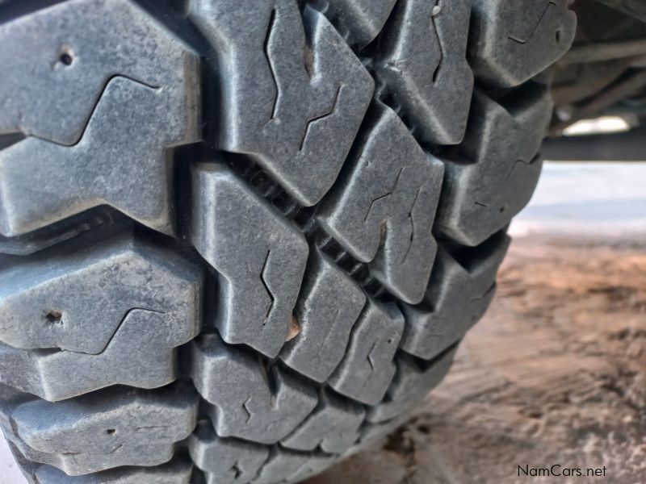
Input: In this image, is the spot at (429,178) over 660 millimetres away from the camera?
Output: No.
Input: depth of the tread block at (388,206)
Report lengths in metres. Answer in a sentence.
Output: The z-distance from the camera to the tread block at (388,206) is 0.272 metres.
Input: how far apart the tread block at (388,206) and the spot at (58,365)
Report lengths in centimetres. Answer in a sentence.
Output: Measured point to point, the tread block at (388,206) and the spot at (58,365) are 11.0 centimetres apart.
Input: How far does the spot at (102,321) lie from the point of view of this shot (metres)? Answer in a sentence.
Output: The depth of the spot at (102,321) is 0.246 metres.
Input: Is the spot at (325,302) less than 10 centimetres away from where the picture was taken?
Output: No.
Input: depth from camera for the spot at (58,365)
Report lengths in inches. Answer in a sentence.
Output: In this image, the depth of the spot at (58,365) is roughly 9.9 inches.
